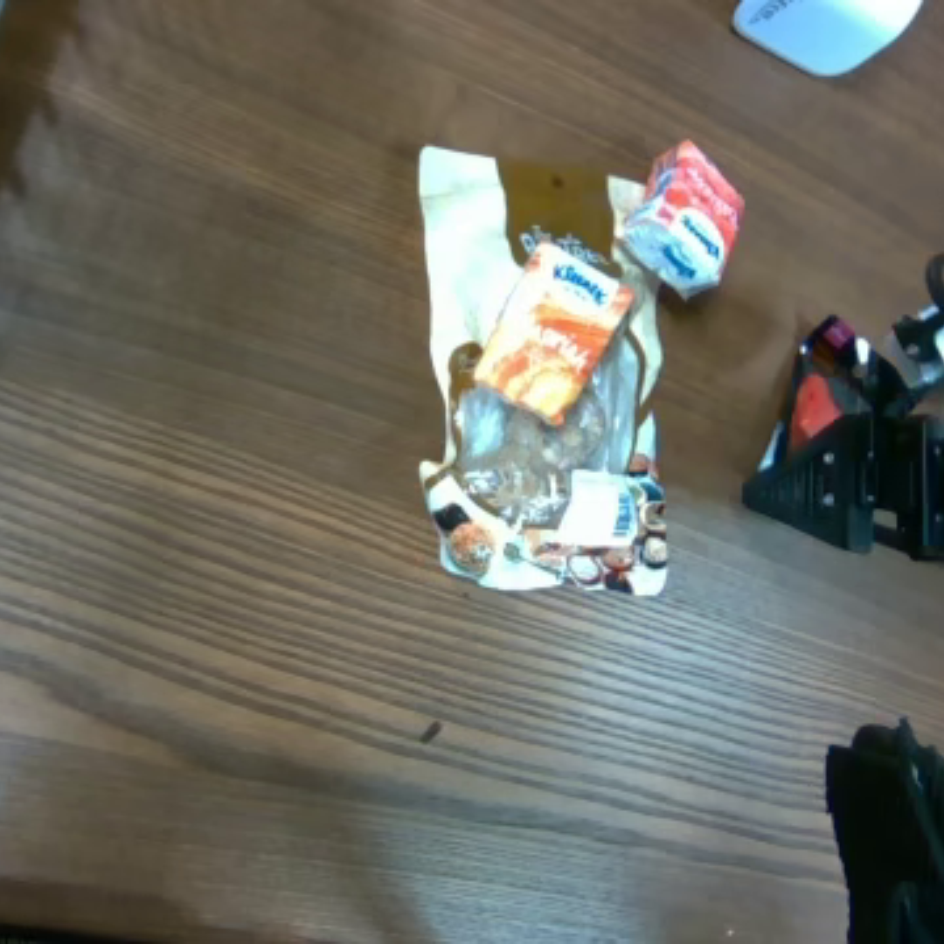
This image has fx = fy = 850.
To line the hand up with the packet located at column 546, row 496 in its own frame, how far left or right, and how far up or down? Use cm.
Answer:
The gripper should go 6.6 cm to the right and 12.9 cm down.
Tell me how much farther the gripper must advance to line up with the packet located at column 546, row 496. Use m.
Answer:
About 0.314 m along the axis.
